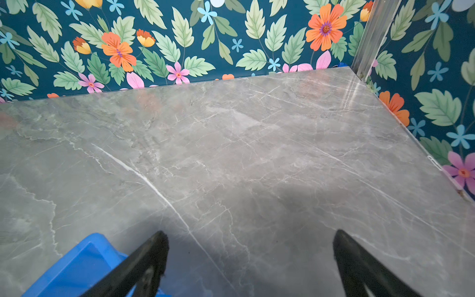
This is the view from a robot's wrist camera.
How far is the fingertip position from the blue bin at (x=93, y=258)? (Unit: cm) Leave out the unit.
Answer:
15.2
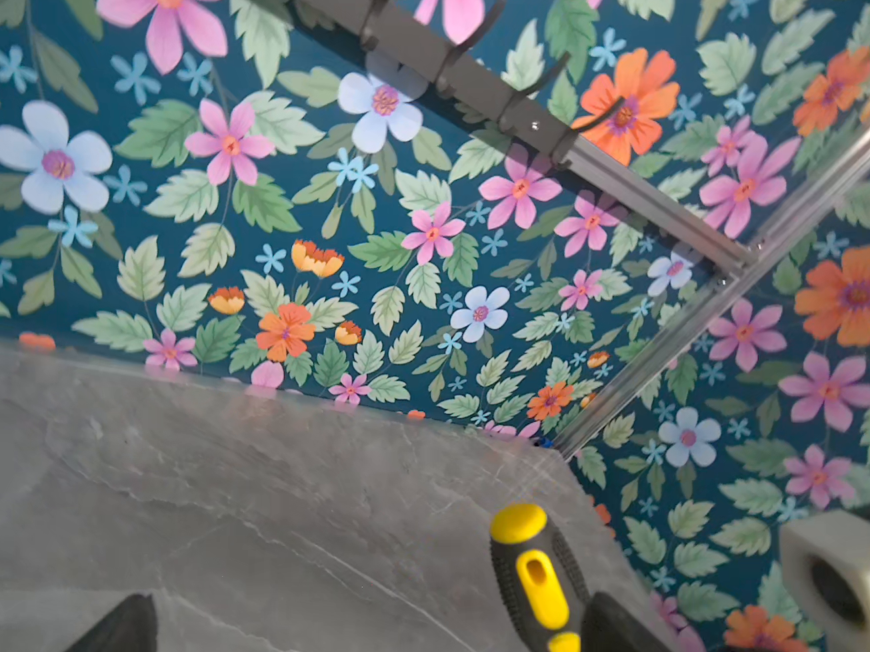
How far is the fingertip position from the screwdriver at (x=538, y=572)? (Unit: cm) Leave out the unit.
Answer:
6.6
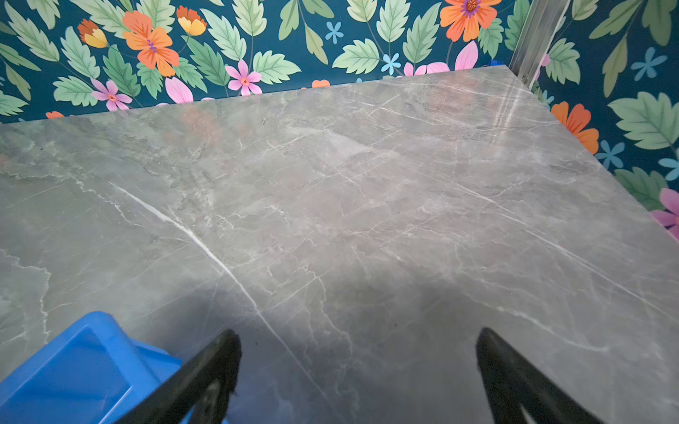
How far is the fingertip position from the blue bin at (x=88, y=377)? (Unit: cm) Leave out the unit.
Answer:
15.4
